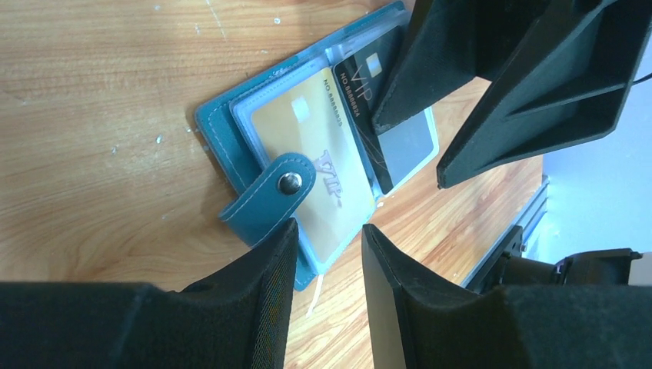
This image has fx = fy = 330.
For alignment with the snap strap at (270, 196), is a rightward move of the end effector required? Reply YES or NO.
NO
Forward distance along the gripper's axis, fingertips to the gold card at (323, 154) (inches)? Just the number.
1.5
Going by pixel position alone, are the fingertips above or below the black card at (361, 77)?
below
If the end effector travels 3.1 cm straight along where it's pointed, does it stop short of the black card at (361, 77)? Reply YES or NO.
YES
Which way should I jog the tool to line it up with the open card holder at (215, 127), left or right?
left
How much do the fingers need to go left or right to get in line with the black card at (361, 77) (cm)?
right 1.5
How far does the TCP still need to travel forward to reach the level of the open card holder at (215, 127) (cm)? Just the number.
1.8
